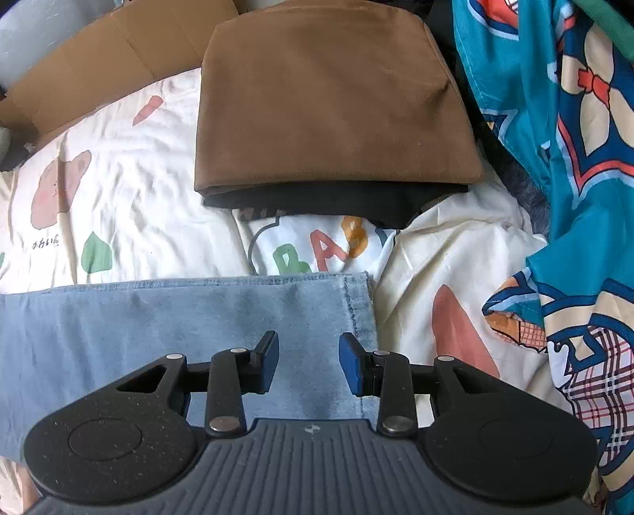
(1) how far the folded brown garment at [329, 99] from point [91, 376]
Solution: Estimated: 15.5 in.
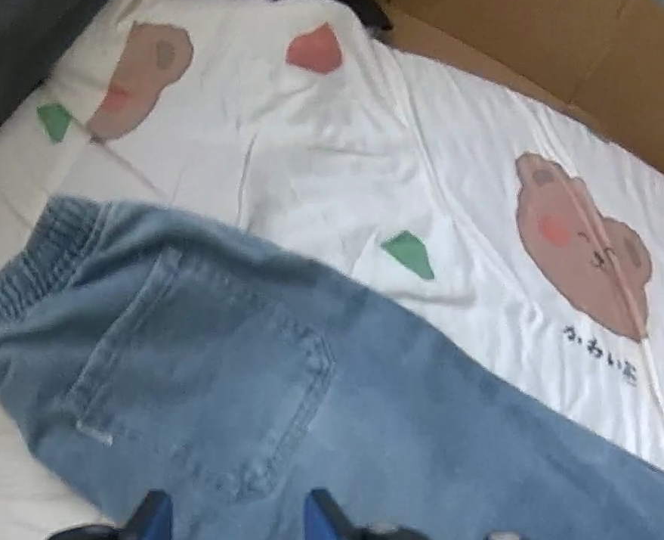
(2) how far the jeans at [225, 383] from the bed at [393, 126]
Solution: Estimated: 13.4 in.
